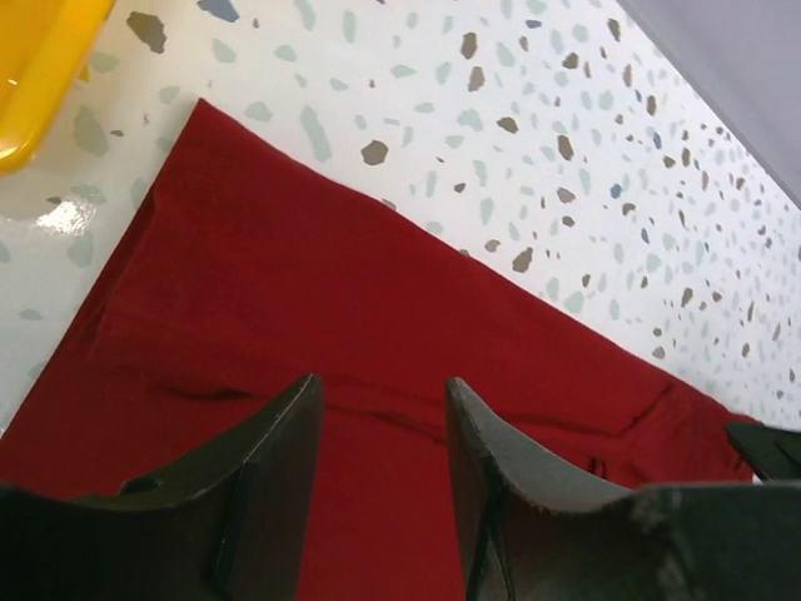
Which side should the yellow tray seen at 31,100 be moved toward, right or left in this photo, to come in line with the gripper? -> right
Is the red cloth seen at 257,274 on the right-hand or left-hand side of the yellow tray seen at 31,100 in this picture? -> right
To reach where the red cloth seen at 257,274 sits, must the yellow tray seen at 31,100 move closer to the camera or farther from the camera? -> farther
Is the red cloth seen at 257,274 down or up from the yellow tray seen at 31,100 as it appears in the image? -> down
